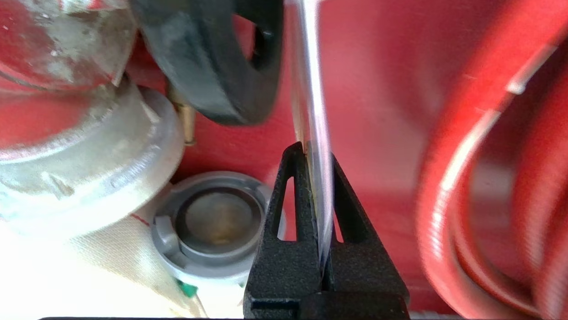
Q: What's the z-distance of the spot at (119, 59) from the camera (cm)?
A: 12.1 cm
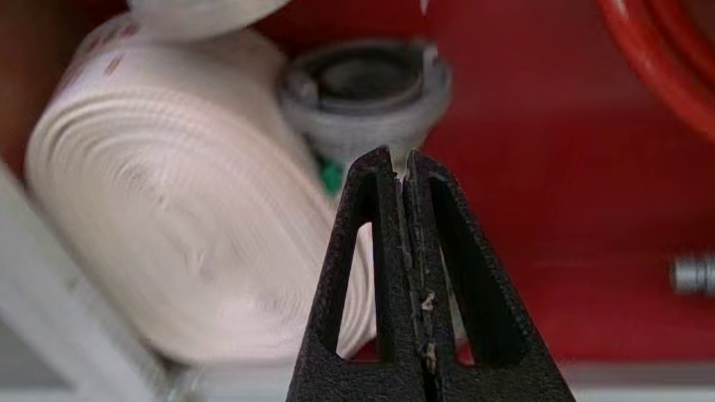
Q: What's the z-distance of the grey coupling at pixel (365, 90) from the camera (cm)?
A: 39.6 cm
